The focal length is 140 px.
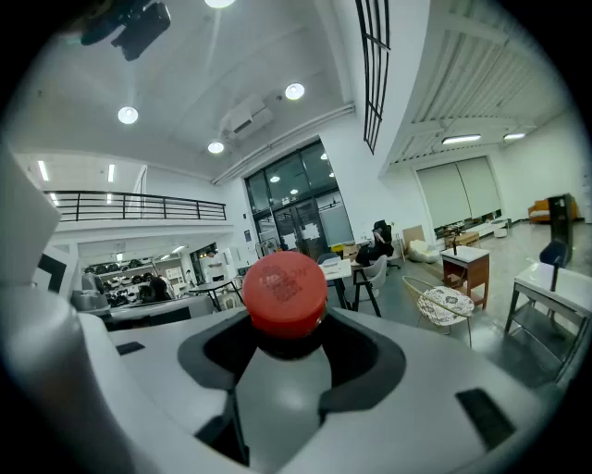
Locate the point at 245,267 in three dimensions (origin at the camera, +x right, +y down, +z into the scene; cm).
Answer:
(-190.0, 106.1, 529.9)

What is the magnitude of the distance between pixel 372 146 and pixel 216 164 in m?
5.90

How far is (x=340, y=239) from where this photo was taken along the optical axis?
430.3 cm

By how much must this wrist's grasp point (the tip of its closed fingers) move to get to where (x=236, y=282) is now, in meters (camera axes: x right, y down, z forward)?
(-1.478, 1.049, 3.281)

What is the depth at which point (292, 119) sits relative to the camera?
3.86m

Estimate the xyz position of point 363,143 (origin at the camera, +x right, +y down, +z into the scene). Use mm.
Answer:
(2097, -2917, 3495)

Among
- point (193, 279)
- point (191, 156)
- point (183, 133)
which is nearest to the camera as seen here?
point (183, 133)

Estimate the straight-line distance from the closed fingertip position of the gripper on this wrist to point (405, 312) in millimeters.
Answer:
1992

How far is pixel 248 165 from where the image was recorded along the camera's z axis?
495.5 cm

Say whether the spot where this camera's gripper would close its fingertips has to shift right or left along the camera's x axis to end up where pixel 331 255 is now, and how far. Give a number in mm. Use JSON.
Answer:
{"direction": "right", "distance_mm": 656}

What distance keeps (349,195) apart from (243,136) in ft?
12.93

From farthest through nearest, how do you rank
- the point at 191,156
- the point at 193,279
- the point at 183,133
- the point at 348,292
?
the point at 193,279 → the point at 191,156 → the point at 183,133 → the point at 348,292

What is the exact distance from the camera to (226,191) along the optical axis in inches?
217.56

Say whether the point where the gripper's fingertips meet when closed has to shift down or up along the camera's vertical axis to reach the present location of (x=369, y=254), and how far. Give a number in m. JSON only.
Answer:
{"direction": "down", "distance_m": 0.244}

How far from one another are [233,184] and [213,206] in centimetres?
125.0

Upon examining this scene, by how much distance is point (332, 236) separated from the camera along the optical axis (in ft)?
14.44

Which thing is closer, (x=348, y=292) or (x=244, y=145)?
(x=348, y=292)

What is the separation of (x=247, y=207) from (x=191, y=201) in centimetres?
207.0

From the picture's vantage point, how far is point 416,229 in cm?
312.3

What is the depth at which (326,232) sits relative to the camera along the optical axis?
446.9 cm

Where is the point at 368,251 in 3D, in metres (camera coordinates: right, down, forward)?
(1.609, 0.240, 2.796)

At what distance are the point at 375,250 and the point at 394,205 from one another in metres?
1.77

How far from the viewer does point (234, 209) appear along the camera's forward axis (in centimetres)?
543.1

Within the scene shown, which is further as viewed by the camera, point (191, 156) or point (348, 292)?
point (191, 156)

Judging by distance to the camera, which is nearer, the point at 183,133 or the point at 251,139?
the point at 183,133

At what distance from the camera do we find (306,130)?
390.2cm

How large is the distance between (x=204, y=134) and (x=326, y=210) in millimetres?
4797
